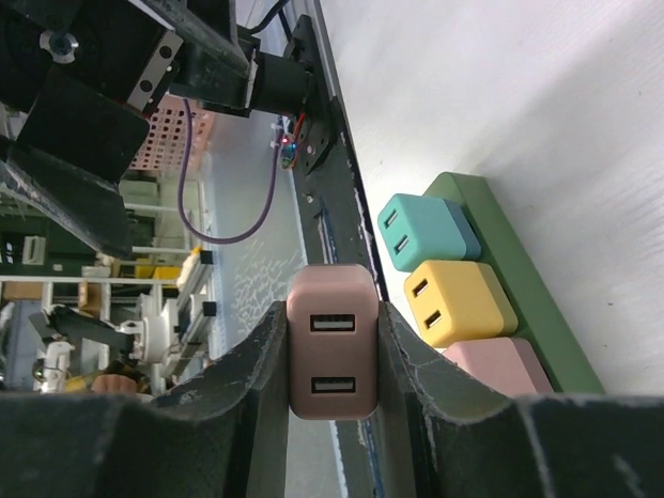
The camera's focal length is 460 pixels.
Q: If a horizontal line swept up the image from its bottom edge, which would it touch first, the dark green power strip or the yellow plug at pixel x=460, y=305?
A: the yellow plug
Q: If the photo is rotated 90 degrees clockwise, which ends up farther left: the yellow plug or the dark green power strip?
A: the yellow plug
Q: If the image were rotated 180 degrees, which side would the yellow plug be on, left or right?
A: left
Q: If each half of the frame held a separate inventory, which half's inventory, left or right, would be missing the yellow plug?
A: left
